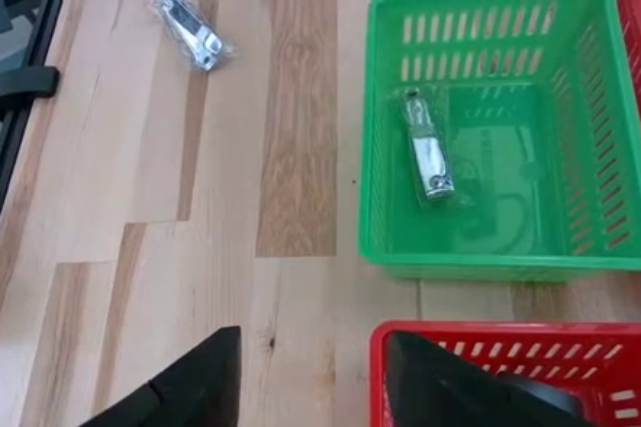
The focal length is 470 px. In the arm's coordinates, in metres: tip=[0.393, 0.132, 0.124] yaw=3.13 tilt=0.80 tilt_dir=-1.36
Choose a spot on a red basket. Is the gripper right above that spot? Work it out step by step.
Red basket: at (637, 369)
Going straight down, the gripper lands at: (348, 412)
Offset right in the picture ≈ 0.114 m
Offset up in the picture ≈ 0.009 m
Picture right, in the arm's axes = (cos(yaw), sin(yaw)) = (cos(3.13), sin(3.13)) = (-1.000, 0.012)
Picture up, in the arm's axes = (-sin(yaw), cos(yaw)) = (-0.012, -1.000)
Move = offset right × picture right + offset up × picture up = 0.114 × (-1.000, 0.012) + 0.009 × (-0.012, -1.000) = (-0.114, -0.008) m
Target = tip + move = (0.393, 0.132) + (-0.114, -0.008) = (0.279, 0.124) m
Length of the move = √((-0.114)² + (-0.008)²) = 0.114 m
Lined up (within 0.02 m)? 0.114 ≥ 0.02, so no
